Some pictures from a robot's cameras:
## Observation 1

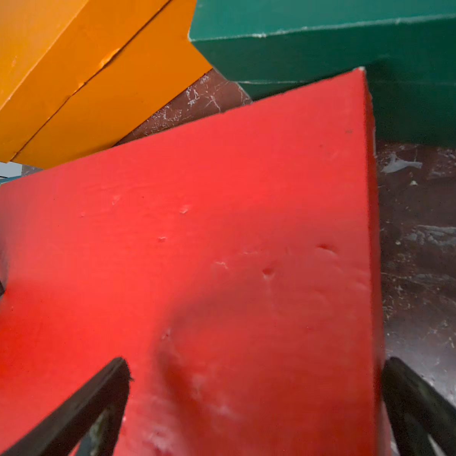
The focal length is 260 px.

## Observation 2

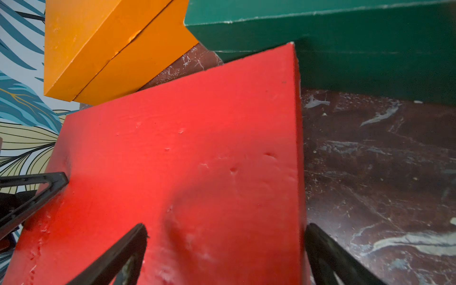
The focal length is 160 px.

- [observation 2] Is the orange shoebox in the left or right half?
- left
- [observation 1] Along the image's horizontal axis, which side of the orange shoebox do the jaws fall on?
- right
